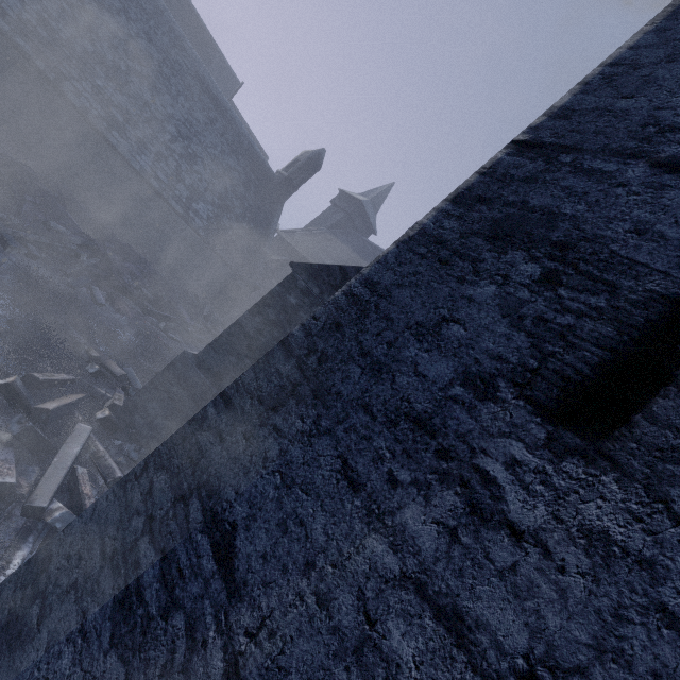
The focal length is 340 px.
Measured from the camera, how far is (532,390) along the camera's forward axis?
165 cm

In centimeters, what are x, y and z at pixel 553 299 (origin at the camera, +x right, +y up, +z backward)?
(116, 22, -185)

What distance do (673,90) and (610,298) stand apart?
1763 millimetres

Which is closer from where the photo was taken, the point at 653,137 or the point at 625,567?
the point at 625,567

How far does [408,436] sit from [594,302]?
1.18 m

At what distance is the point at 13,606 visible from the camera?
239cm

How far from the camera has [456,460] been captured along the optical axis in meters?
1.63

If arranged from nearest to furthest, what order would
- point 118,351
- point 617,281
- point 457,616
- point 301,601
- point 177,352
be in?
point 457,616
point 301,601
point 617,281
point 118,351
point 177,352

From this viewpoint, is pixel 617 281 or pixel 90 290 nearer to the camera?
pixel 617 281

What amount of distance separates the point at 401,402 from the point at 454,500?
1.85ft

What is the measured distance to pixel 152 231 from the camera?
16750 millimetres

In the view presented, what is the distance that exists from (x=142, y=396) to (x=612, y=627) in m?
6.73

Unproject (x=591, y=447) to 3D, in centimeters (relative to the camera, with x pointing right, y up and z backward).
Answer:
(106, -45, -143)

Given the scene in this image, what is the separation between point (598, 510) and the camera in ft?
4.31

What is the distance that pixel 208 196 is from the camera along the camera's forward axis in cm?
1855

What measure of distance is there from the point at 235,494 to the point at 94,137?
1768 centimetres

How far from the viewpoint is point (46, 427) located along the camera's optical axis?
510 cm

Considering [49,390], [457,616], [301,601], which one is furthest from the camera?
[49,390]

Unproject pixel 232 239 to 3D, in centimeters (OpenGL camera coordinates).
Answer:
(-615, 572, -1938)

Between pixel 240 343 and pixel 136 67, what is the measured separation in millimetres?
17200

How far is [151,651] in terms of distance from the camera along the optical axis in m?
1.79

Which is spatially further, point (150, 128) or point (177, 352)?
point (150, 128)

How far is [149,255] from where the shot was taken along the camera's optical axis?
55.1 ft
